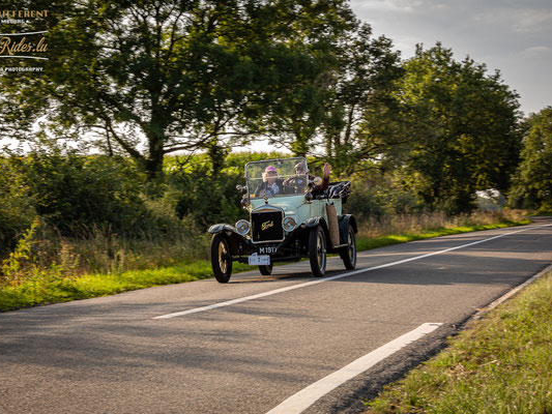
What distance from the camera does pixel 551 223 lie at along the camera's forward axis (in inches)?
1774

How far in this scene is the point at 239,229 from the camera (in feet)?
37.7

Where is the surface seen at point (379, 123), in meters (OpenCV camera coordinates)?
(6.12, -4.93, 35.32)

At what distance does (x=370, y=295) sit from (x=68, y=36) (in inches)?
688

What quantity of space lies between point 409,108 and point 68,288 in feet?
102

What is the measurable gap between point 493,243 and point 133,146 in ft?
47.1

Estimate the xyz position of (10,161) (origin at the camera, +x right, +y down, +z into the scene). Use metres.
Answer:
(-7.42, -1.26, 16.53)

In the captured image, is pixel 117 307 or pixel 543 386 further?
pixel 117 307

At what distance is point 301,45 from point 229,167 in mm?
6303

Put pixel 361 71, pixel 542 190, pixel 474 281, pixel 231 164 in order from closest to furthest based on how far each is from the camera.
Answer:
pixel 474 281 < pixel 231 164 < pixel 361 71 < pixel 542 190

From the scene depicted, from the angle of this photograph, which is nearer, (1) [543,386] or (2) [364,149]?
(1) [543,386]

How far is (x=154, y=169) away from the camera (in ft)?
80.3

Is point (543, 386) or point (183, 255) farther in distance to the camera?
point (183, 255)

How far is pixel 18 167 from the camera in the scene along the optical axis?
1579 centimetres

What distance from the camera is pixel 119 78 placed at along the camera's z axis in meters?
21.7

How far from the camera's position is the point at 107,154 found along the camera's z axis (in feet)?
78.5

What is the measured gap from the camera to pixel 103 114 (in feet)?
74.6

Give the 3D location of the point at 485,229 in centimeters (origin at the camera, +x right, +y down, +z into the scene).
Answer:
(1371, 146, 3931)

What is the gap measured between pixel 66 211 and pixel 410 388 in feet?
44.5

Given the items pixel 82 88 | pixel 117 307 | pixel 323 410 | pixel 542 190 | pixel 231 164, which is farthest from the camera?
pixel 542 190

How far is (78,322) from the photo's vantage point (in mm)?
6734

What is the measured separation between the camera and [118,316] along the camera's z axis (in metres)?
7.14

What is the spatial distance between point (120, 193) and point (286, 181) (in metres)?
7.18
